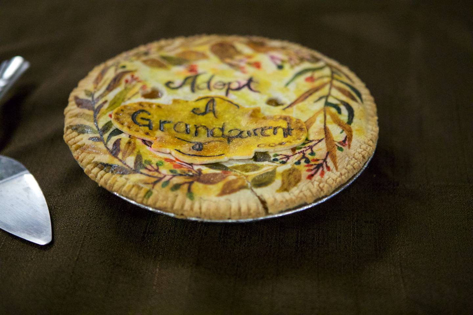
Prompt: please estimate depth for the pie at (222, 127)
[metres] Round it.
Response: The depth is 0.57 m.

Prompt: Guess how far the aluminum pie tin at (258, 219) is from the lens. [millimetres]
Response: Estimated at 513 mm.

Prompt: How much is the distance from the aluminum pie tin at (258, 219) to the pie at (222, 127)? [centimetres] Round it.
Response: I get 10 cm.

